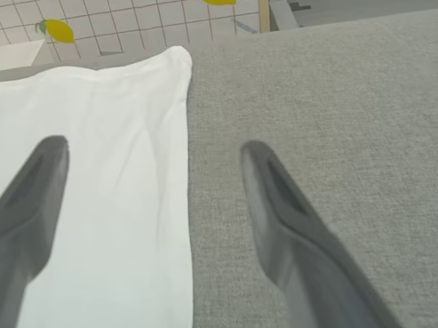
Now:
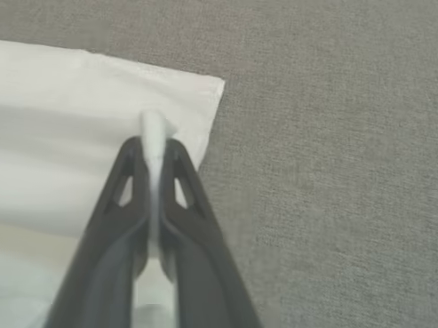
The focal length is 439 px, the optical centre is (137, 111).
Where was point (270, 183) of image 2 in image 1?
hidden
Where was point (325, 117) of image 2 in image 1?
[327, 164]
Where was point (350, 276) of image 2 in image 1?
out of view
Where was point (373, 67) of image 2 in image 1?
[357, 105]
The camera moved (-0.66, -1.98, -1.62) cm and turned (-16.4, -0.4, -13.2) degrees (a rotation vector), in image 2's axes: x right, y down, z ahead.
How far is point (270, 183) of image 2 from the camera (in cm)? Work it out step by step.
Match in image 1: hidden, so can't triangulate
Estimated depth ≈ 23.1 cm
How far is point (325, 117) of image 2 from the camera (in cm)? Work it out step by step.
Match in image 1: (327, 164)
Lens distortion: small
With the camera's turn undone = (327, 164) rotated by (16.4, 0.4, 13.2) degrees = (327, 81)
Shift in y = 81 - 117 = -36 px
Pixels from centre = 81 - 111 = -30 px
Depth = (focal length · move down - pixels from centre · move ahead) / shift = (439 · (-1.98) - (-30) · (-1.62)) / (-36) = (-869.22 - 48.6) / (-36) = -917.82 / (-36) = 25.5 cm
